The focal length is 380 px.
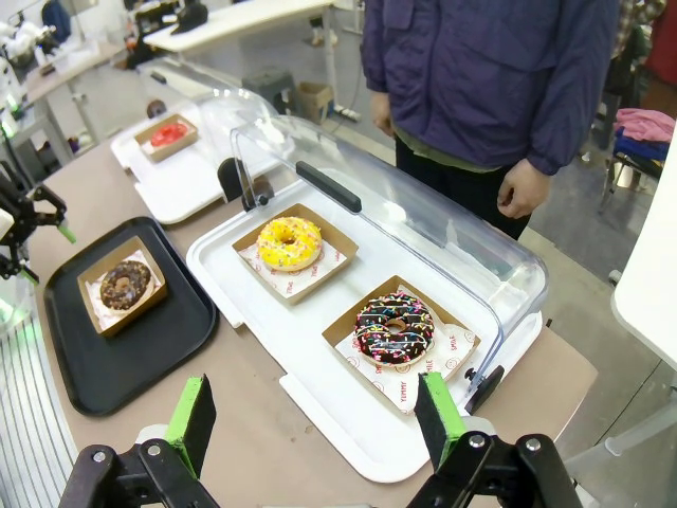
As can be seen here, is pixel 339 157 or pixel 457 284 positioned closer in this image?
pixel 457 284

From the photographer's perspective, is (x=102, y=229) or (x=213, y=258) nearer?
(x=213, y=258)

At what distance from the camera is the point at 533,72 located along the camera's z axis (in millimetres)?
469

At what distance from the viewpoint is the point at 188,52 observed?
1320mm

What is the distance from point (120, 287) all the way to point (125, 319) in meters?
0.056

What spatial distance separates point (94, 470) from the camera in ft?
0.232

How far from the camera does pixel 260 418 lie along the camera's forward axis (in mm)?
417

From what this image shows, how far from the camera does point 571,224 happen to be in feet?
5.339

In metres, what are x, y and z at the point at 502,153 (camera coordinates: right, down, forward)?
(0.282, -0.185, 0.600)

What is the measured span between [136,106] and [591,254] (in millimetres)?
3317

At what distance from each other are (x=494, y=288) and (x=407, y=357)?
0.152 metres

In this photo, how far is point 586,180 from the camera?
1834mm

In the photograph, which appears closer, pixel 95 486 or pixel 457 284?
pixel 95 486

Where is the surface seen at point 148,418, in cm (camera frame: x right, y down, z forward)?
(-24.4, 20.1, 42.0)

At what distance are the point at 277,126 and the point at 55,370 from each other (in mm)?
514

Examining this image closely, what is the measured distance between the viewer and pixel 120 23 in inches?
99.49

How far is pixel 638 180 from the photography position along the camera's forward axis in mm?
1752

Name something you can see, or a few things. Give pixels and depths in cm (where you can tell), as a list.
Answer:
- clear lid [423, 228]
- tabletop [253, 445]: 39.6 cm
- yellow donut [289, 242]: 55.6 cm
